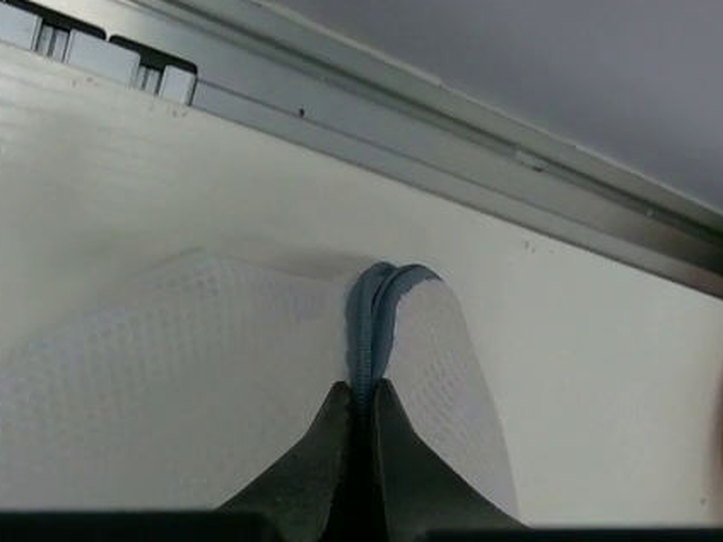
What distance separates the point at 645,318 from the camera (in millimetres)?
315

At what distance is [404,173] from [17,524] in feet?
0.76

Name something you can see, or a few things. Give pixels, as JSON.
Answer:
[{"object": "white mesh laundry bag", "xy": [154, 395]}]

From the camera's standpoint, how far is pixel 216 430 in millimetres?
219

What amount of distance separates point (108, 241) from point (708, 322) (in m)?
0.29

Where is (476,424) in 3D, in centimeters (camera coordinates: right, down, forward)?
(4.6, 6.2, 26.8)

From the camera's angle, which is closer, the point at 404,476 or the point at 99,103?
the point at 404,476

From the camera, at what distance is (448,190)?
0.27 m

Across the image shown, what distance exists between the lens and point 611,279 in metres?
0.30

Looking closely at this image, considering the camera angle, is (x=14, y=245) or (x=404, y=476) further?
(x=14, y=245)

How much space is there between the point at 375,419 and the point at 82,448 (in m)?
0.13

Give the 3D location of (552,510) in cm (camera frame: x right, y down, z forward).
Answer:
(9.0, 11.2, 30.6)

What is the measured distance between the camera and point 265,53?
0.24 meters

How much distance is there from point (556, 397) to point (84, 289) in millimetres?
202

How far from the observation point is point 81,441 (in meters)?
0.20

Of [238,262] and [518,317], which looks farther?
[518,317]

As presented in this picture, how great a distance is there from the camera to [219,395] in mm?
220

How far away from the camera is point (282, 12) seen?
24.4 cm
